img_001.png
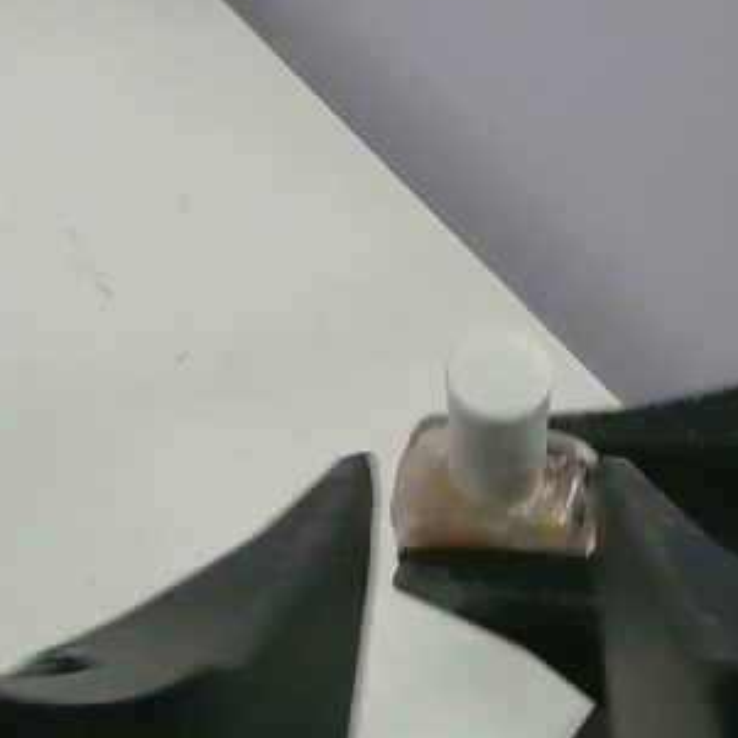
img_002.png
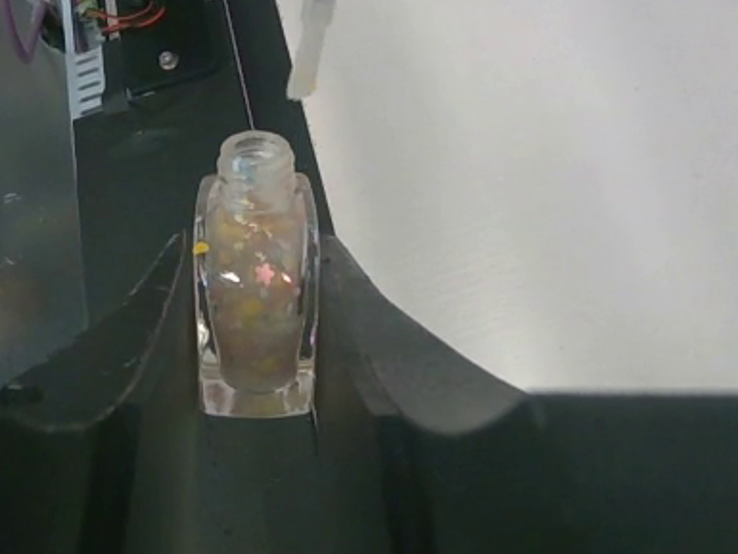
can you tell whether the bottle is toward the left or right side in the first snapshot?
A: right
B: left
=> A: right
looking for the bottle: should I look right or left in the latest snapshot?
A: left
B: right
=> A: left
